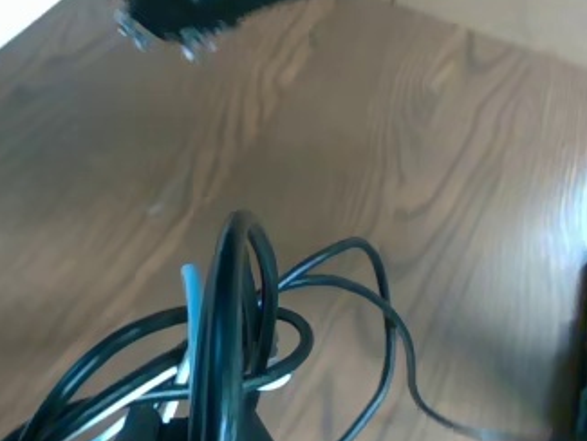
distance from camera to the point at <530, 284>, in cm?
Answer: 64.3 centimeters
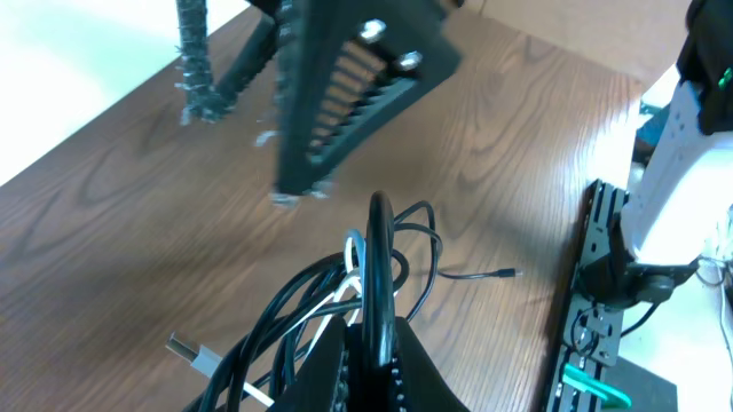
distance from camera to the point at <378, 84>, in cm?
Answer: 13.4 centimeters
